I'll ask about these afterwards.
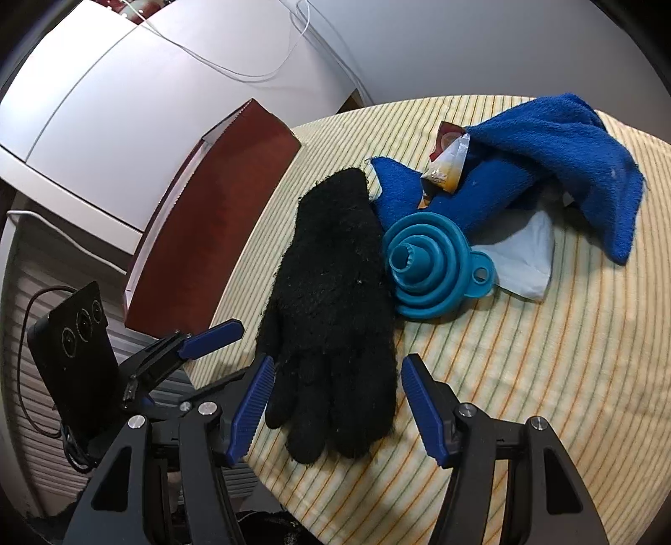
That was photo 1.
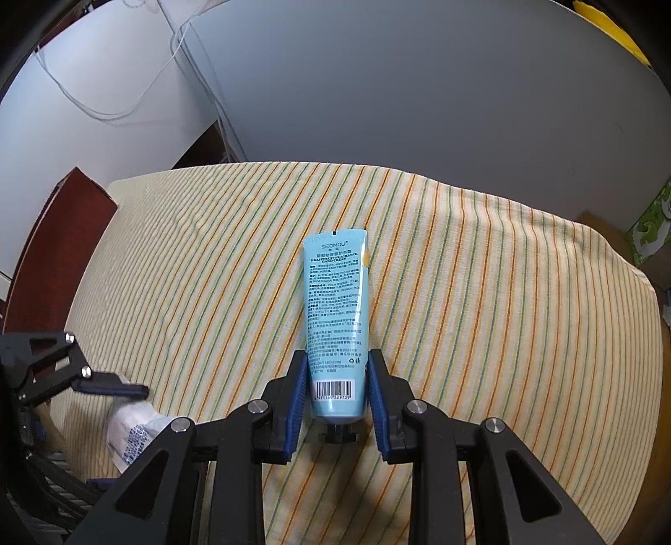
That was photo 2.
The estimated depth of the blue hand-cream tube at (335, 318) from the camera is 11.5 centimeters.
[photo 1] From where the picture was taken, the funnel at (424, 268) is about 12.9 centimeters away.
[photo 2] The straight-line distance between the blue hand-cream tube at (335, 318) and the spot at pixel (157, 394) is 13.9 centimeters.
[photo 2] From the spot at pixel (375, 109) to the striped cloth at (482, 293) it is 46.3 centimeters.
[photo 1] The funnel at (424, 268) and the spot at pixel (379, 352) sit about 4.9 centimeters from each other.
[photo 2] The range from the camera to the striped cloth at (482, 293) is 12.6 centimeters.
